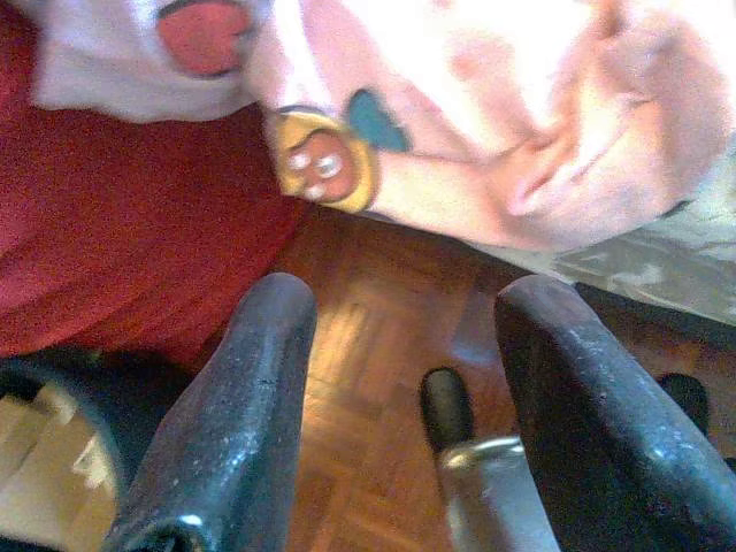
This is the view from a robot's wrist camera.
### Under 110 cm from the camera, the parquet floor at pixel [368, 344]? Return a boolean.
True

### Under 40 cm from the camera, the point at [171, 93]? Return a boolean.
True

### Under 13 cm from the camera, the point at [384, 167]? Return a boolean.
False

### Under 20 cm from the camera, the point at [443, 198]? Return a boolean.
False

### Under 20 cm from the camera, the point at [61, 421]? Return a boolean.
False

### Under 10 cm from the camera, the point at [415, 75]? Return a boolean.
False

